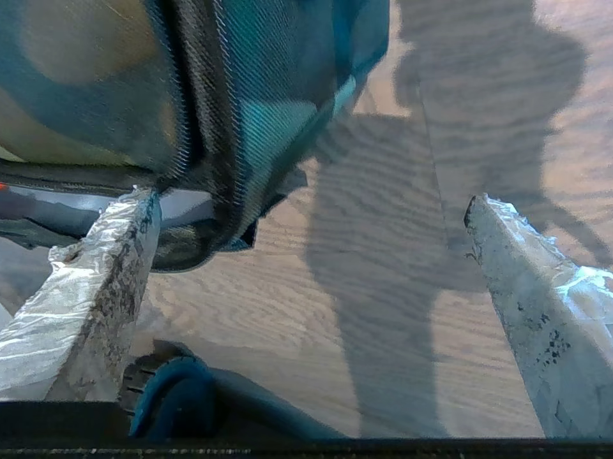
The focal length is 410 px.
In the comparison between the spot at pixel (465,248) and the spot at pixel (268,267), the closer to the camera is the spot at pixel (465,248).
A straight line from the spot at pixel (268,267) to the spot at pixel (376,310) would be 0.104 m long.
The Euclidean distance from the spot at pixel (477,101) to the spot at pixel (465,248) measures 0.105 m.
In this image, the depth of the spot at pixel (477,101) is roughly 0.239 m.
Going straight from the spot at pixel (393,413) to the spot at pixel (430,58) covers 0.368 m.
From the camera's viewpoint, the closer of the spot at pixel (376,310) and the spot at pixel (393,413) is the spot at pixel (376,310).
